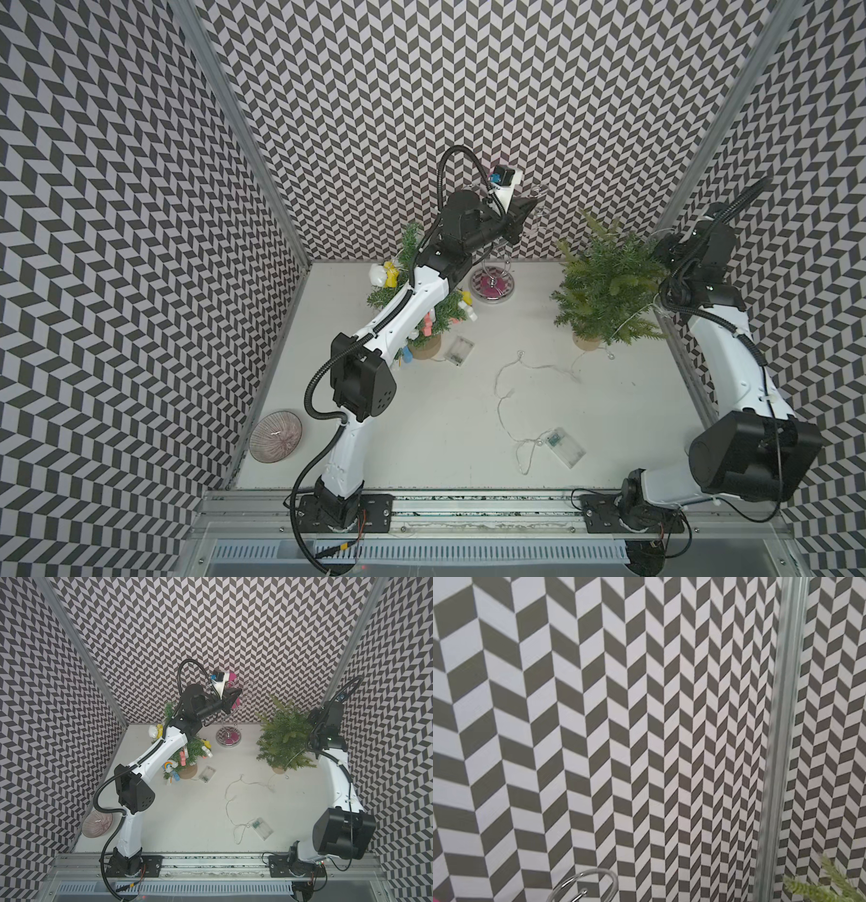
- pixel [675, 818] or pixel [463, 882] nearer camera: Pixel [463, 882].
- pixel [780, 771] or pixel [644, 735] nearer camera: Pixel [644, 735].
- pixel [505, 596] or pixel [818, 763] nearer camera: Pixel [505, 596].
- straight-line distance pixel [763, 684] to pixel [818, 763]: 168 millimeters.
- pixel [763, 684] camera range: 568 millimeters.
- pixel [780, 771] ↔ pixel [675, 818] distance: 251 millimeters.
